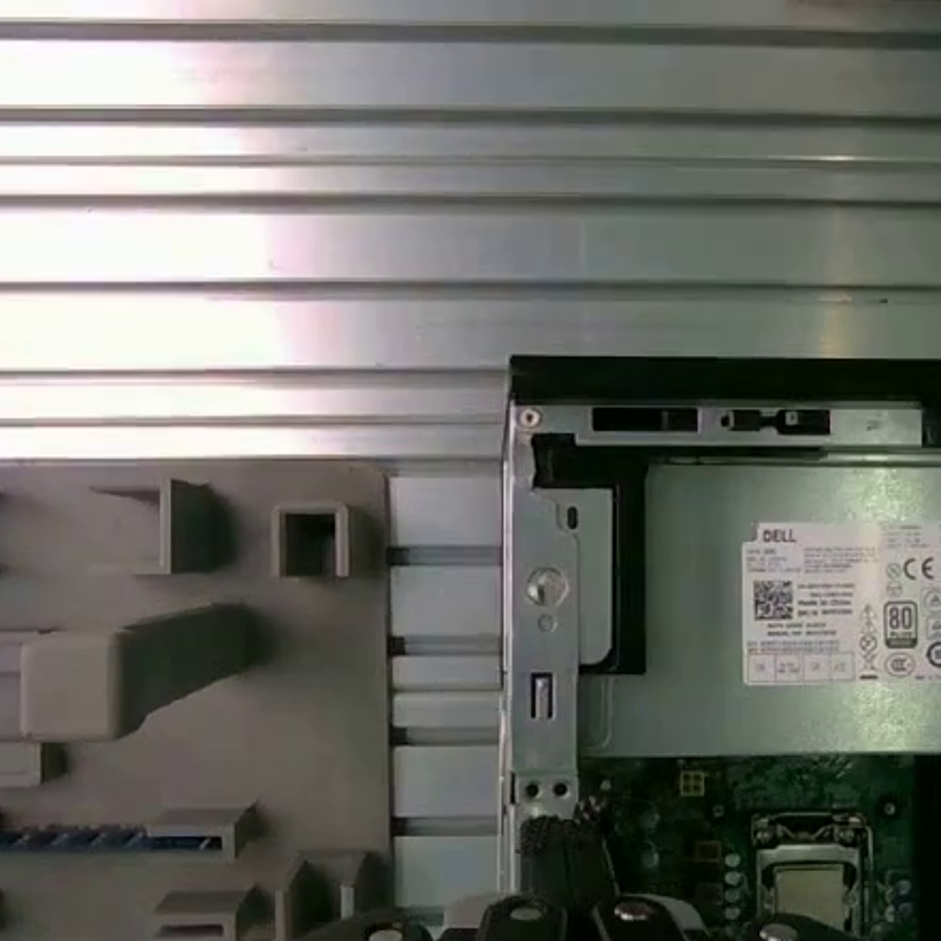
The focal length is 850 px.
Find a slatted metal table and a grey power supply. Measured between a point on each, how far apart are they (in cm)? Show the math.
Slatted metal table: at (472, 214), depth ≈ 38.1 cm
Grey power supply: at (833, 643), depth ≈ 22.0 cm
Offset across the image ≈ 19.8 cm
Depth offset = 38.1 − 22.0 = 16.1 cm
Straight-line distance = √(offset across the image² + depth offset²) = √(19.8² + 16.1²) = 25.5 cm
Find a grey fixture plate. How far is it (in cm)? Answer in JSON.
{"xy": [259, 747], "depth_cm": 36.6}
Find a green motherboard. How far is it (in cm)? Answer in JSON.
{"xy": [683, 801], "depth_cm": 35.8}
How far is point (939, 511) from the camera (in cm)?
22.2
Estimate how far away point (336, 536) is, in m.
0.333
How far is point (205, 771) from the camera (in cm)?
36.4
